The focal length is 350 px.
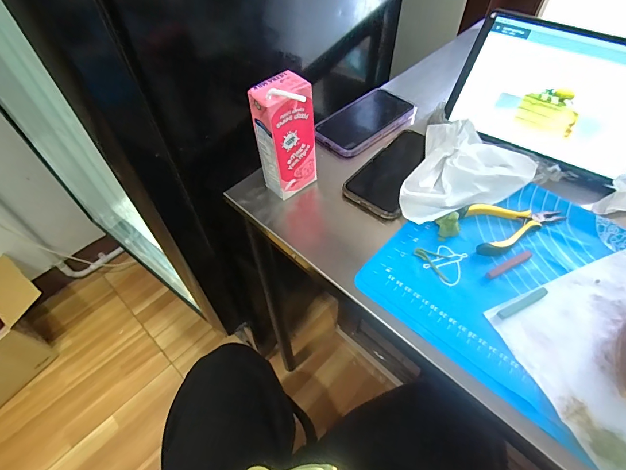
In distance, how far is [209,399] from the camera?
0.549m

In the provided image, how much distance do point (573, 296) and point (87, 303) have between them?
51.82 inches

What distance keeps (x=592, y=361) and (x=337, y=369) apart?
800mm

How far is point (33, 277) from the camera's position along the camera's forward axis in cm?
109.6

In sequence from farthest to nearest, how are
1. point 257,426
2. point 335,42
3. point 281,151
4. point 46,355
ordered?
1. point 46,355
2. point 335,42
3. point 257,426
4. point 281,151

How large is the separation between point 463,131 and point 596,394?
295mm

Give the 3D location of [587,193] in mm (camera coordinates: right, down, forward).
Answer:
(352, -53, 448)

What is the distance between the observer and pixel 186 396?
1.791ft

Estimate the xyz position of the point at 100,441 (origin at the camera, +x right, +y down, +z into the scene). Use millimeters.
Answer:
(-561, 545, 923)

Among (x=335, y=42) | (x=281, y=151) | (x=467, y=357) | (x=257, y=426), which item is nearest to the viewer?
(x=467, y=357)

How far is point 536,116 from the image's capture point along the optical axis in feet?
1.489

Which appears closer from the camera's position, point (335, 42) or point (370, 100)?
point (370, 100)

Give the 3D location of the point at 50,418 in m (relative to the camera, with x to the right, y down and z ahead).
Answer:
(-0.719, 0.503, 0.959)

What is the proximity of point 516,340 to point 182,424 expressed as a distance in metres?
0.475

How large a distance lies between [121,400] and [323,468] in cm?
101.7

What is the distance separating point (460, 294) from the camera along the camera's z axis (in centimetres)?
35.0

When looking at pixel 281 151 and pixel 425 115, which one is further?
pixel 425 115

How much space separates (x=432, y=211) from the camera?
406mm

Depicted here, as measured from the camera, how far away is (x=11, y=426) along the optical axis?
94.3cm

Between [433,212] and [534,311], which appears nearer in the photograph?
[534,311]

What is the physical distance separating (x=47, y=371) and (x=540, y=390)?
1.257 metres

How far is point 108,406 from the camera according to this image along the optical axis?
98.4cm

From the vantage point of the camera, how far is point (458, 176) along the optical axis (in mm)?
410
